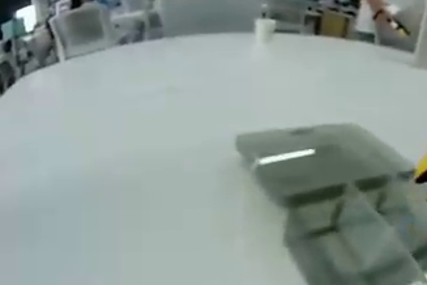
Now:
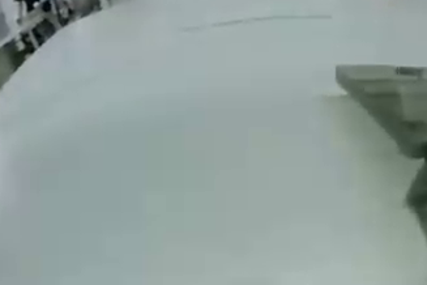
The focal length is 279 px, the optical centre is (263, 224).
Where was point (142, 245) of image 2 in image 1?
[83, 281]
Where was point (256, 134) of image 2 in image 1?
[168, 196]
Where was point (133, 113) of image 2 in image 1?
[78, 175]
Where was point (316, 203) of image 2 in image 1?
[208, 248]
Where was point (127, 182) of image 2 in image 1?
[72, 234]
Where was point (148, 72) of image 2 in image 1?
[91, 138]
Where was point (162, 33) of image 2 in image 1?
[106, 97]
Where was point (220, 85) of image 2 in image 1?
[146, 153]
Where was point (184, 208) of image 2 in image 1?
[113, 254]
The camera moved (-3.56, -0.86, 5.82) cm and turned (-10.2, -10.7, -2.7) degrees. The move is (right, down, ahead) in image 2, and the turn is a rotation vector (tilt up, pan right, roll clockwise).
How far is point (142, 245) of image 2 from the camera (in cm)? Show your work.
In image 1: (83, 281)
Lens distortion: too large to triangulate
Depth by eye ~ 16.0 cm
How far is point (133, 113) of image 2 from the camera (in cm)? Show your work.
In image 1: (78, 175)
Lens distortion: too large to triangulate
Depth by eye ~ 23.5 cm
